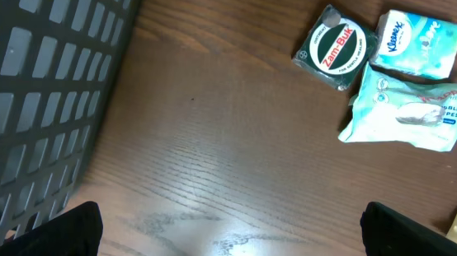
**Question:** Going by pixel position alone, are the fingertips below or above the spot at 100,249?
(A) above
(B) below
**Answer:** A

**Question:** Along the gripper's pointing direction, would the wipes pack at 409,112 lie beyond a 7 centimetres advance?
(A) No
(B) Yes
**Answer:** B

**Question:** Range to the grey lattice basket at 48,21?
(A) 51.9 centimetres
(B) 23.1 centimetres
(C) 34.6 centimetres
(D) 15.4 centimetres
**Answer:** D

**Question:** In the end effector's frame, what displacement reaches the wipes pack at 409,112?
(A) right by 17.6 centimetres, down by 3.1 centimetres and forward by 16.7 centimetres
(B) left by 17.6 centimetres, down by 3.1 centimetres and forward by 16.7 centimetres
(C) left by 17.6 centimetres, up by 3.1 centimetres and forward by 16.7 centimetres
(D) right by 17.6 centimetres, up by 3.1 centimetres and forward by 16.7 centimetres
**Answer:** A

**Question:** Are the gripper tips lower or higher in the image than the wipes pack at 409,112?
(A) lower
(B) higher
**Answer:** A

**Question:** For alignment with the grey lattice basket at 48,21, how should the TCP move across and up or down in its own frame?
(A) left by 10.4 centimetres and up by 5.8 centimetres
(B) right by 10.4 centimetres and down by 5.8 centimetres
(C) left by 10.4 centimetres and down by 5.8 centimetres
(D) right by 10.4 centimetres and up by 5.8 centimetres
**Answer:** A

